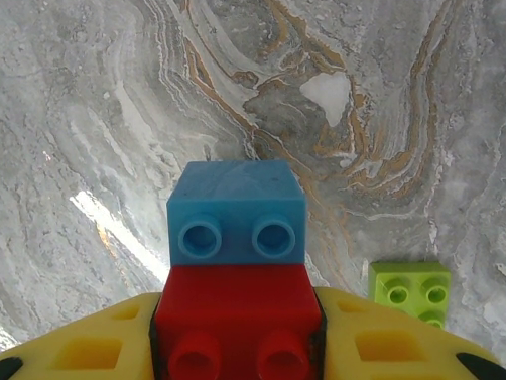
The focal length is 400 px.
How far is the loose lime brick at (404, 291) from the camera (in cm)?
16.2
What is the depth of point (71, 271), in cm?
17.8
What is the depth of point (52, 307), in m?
0.18
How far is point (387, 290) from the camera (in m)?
0.16
